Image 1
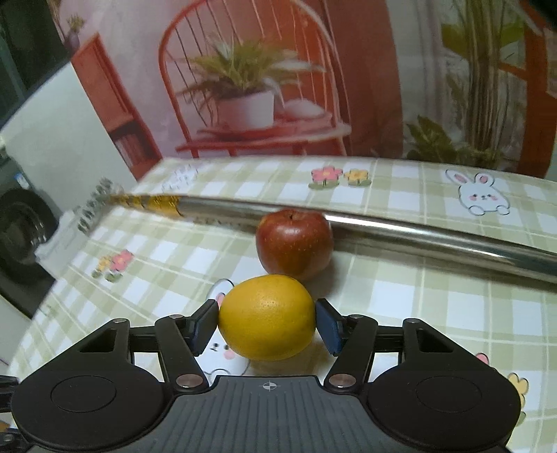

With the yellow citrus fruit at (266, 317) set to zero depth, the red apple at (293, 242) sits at 6.5 cm.
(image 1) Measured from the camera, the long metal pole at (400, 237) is 19.7 cm away.
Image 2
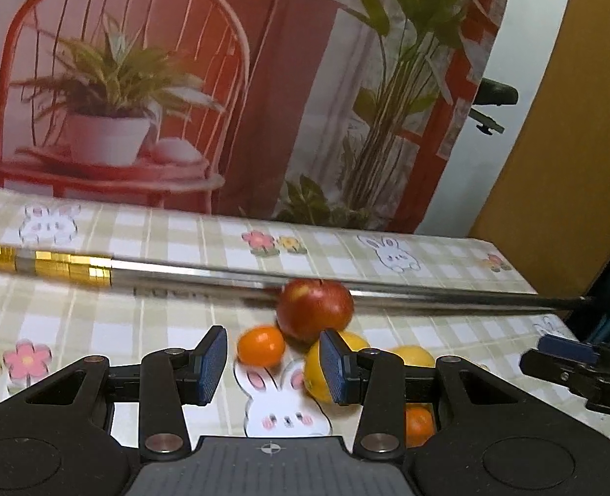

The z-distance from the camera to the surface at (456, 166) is 115.6 cm.
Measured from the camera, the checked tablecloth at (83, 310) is 27.6 cm away.
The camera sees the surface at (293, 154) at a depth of 66.5 cm.
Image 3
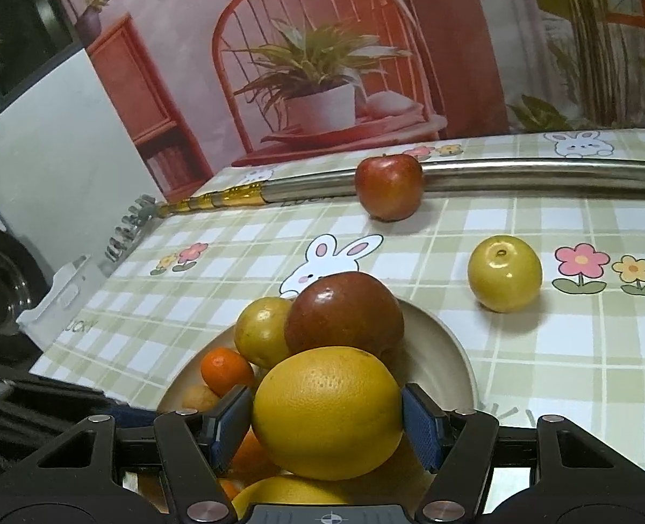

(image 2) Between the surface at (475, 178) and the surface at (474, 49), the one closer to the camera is the surface at (474, 49).
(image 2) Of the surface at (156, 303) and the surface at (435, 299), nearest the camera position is the surface at (156, 303).
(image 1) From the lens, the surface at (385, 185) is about 28.0 cm away.
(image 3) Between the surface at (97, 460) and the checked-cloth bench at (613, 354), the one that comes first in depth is the surface at (97, 460).
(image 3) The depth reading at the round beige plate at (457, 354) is 19.1 cm.
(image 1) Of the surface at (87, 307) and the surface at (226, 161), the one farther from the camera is the surface at (226, 161).
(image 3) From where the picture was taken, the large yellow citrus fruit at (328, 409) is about 11.4 cm away.
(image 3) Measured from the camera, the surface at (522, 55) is 53.6 cm away.
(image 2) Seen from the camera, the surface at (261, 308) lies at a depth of 35.7 cm.
